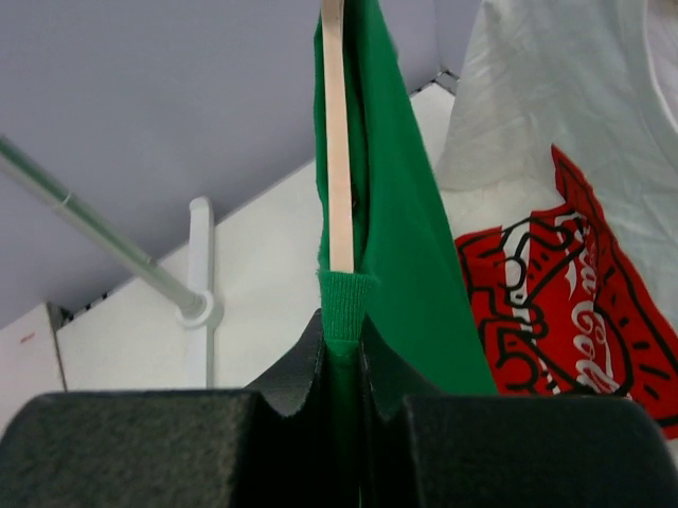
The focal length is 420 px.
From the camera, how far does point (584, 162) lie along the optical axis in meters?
0.340

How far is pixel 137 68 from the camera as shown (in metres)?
0.474

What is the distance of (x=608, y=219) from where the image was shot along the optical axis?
1.047 feet

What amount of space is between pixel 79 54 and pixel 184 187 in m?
0.216

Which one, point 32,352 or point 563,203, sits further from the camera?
point 32,352

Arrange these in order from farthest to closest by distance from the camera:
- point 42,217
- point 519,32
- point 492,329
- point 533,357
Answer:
1. point 42,217
2. point 492,329
3. point 533,357
4. point 519,32

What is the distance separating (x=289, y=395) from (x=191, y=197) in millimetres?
614

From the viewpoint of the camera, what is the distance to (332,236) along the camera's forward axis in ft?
0.396

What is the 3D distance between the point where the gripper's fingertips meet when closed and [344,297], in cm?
3.9

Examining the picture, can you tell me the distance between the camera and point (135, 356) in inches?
21.74

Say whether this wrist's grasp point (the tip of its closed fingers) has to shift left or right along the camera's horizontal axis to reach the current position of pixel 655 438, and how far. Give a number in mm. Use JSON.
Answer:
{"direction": "right", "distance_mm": 26}

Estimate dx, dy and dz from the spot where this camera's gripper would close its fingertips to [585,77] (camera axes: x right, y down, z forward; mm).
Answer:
(177, -153, 154)

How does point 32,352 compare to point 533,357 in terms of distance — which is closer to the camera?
point 533,357

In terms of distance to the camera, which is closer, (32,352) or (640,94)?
(640,94)

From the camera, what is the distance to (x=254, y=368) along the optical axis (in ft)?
1.650

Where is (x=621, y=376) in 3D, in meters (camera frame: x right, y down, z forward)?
(0.218, 0.092, 0.328)

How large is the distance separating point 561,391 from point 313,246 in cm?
34.1

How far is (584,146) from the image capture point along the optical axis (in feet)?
1.095

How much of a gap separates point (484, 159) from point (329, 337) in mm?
453

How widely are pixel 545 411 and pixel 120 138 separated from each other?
59.5 centimetres

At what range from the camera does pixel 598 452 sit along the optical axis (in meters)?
0.031

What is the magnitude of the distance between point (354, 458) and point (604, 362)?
329mm

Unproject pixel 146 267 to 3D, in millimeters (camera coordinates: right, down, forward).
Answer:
(-209, 7, 432)

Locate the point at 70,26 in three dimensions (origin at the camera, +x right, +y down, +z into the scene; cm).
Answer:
(-28.1, -23.7, 41.7)

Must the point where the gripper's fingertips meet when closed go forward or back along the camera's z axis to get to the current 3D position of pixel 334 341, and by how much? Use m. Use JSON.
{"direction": "back", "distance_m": 0.038}

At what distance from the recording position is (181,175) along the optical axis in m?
0.600

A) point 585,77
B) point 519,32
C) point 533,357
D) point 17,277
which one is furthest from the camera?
point 17,277
